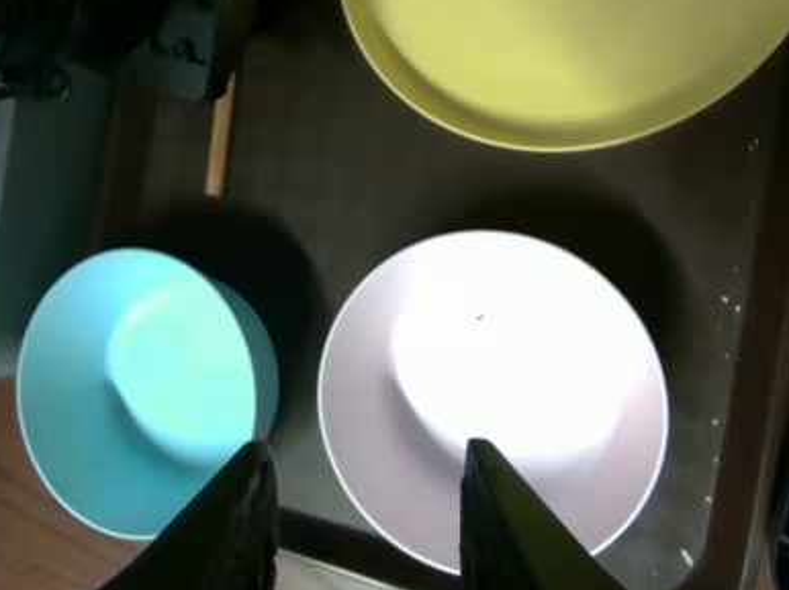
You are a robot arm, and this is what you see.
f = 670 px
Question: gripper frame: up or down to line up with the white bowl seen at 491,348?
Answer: down

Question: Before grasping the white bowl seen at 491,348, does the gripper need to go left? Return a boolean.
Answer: false

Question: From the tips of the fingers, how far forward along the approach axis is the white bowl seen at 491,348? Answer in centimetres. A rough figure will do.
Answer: 16 cm

